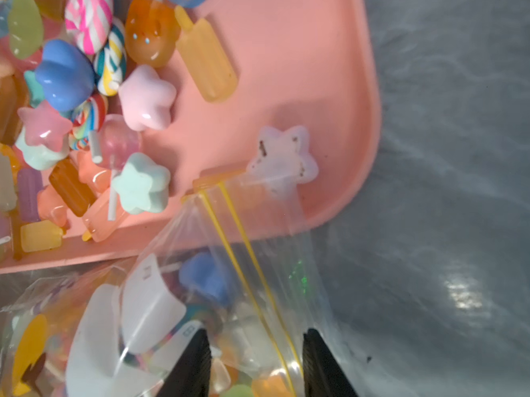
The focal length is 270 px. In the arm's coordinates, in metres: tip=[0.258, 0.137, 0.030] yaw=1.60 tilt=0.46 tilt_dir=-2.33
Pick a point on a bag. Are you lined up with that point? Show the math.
Bag: pixel (171, 321)
Going straight down, the gripper lands at: (273, 313)
Gap right in the image ≈ -0.022 m
Gap up in the image ≈ 0.015 m (measured parallel to the ground, though from here the point appears below the landing spot)
Image right, in the arm's axes = (cos(yaw), sin(yaw)) = (cos(1.60), sin(1.60)) = (-0.029, 1.000)
Image up, in the arm's axes = (-sin(yaw), cos(yaw)) = (-1.000, -0.029)
Move = gap right × image right + gap up × image up = -0.022 × (-0.029, 1.000) + 0.015 × (-1.000, -0.029) = (-0.014, -0.022) m
Goal = tip + move = (0.258, 0.137) + (-0.014, -0.022) = (0.244, 0.115) m
Distance to move = √((-0.014)² + (-0.022)²) = 0.026 m
Lined up (within 0.02 m)? 0.026 ≥ 0.02, so no
